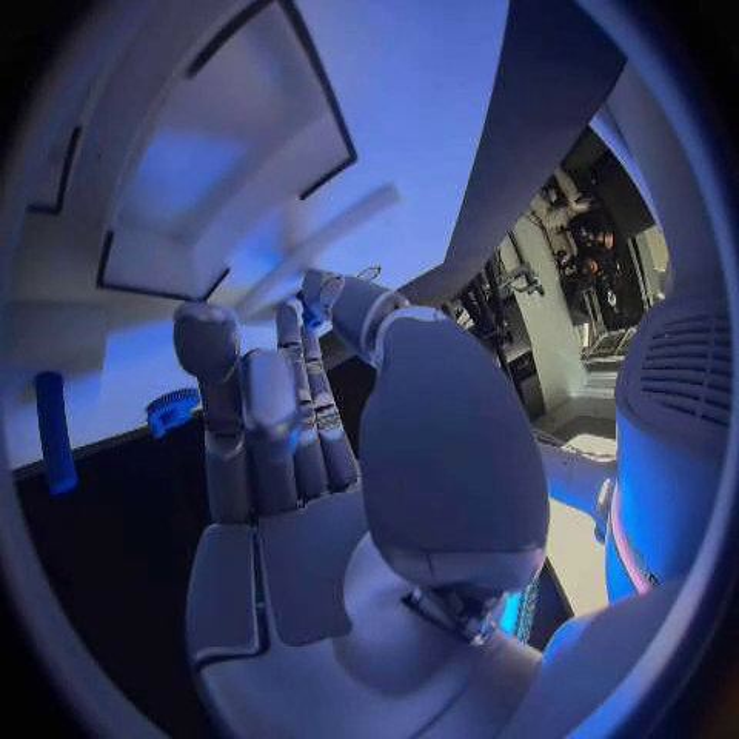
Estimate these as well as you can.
Distance of the surface at (542, 244) from the lens?
(A) 1974 cm (B) 192 cm (C) 417 cm (D) 908 cm
Answer: (B) 192 cm
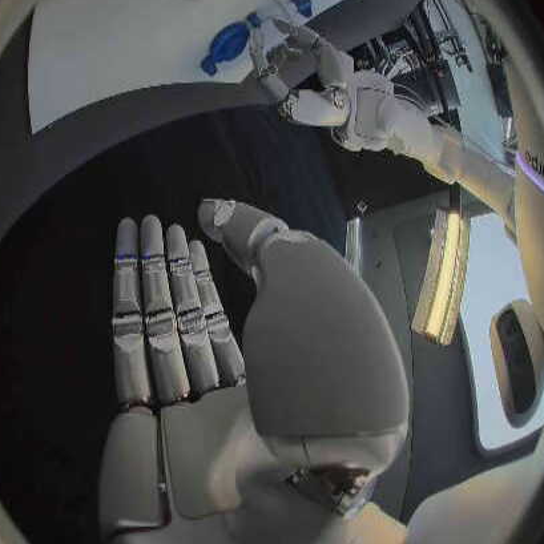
Distance of the surface at (369, 278) from the lens?
(A) 365 cm (B) 133 cm (C) 220 cm
Answer: (C) 220 cm
